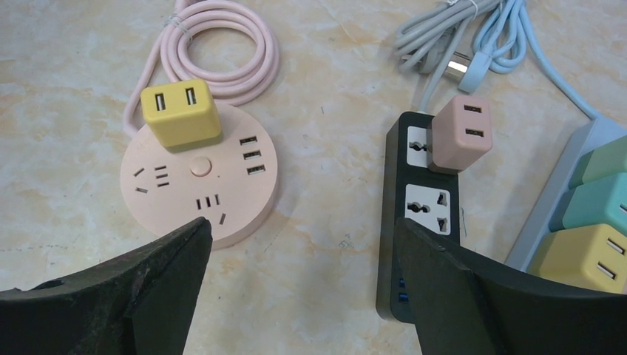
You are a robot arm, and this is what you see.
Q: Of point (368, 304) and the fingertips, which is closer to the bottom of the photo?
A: point (368, 304)
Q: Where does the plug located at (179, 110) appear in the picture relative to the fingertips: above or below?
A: above
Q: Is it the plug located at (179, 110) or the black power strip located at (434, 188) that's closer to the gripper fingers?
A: plug
